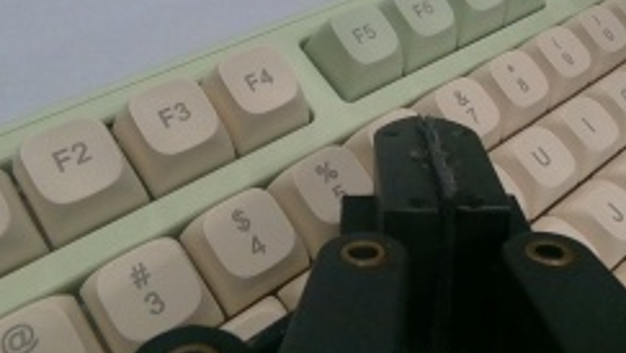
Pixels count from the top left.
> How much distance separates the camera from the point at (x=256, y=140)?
4.5 inches
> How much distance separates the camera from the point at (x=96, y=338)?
3.6 inches
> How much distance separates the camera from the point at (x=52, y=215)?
3.8 inches
